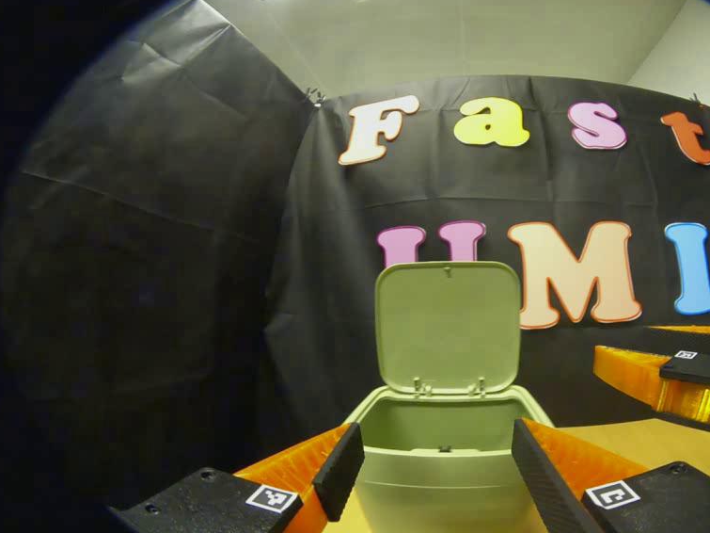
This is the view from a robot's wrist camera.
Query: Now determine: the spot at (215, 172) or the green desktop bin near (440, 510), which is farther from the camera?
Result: The spot at (215, 172).
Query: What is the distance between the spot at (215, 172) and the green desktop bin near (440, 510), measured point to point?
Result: Around 83.5 cm.
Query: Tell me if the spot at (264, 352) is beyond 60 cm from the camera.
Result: Yes.
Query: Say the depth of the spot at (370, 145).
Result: Around 90.4 cm.
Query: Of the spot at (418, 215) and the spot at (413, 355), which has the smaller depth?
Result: The spot at (413, 355).
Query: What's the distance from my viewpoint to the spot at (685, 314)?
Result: Around 40.1 cm.
